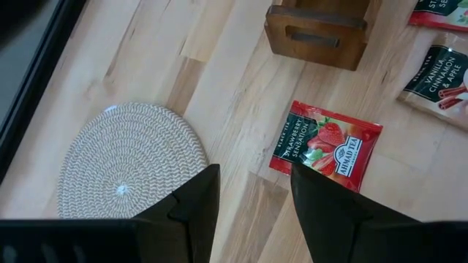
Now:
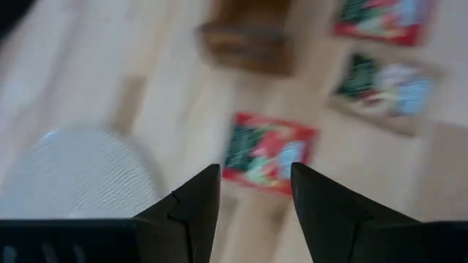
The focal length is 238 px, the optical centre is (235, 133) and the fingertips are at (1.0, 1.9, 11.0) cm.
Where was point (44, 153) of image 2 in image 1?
[102, 127]
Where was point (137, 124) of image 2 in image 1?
[190, 105]
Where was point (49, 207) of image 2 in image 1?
[99, 181]
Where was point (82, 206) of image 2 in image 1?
[131, 182]
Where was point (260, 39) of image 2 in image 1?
[332, 22]
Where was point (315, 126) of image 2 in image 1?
[379, 123]
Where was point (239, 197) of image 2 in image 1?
[288, 189]
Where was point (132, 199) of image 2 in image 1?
[180, 176]
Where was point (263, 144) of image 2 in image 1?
[318, 137]
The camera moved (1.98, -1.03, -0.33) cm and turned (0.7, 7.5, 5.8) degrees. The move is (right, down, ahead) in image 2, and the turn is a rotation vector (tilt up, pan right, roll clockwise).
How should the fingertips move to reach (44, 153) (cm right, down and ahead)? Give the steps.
Match in image 1: (102, 127)
Lens distortion: small, but the parallax is too slight for a reliable depth
Depth ≈ 25.6 cm
Right of the camera ≈ -20.9 cm
Down from the camera ≈ 2.2 cm
Offset = (right, down, depth) − fingertips = (-20.9, 2.2, 25.6) − (1.0, 1.9, 11.0) = (-21.9, 0.3, 14.6) cm
If I closed now, would that point be between the fingertips? no
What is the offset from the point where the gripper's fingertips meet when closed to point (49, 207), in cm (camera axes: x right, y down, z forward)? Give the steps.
Match in image 1: (99, 181)
Lens distortion: small, but the parallax is too slight for a reliable depth
Depth ≈ 24.5 cm
Right of the camera ≈ -19.4 cm
Down from the camera ≈ 7.8 cm
Offset = (right, down, depth) − fingertips = (-19.4, 7.8, 24.5) − (1.0, 1.9, 11.0) = (-20.4, 5.9, 13.5) cm
If I closed now, would that point be between the fingertips? no
